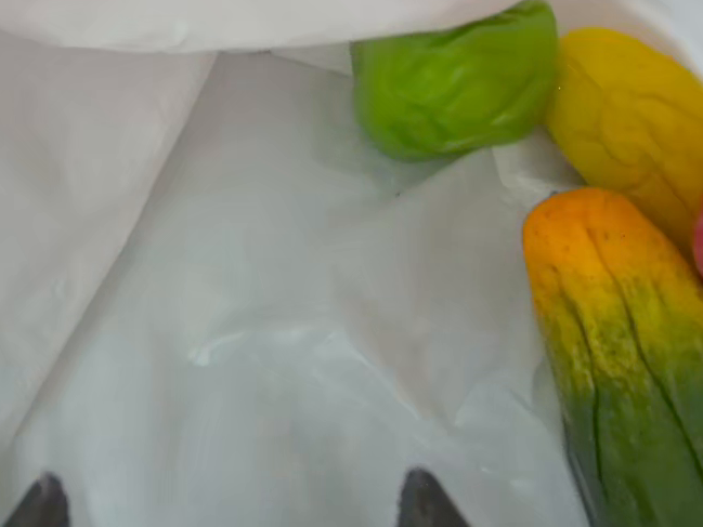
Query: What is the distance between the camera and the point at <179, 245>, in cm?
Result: 25.9
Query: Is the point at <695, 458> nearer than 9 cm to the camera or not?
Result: No.
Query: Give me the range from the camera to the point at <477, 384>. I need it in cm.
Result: 24.6
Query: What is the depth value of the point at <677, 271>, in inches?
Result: 8.9
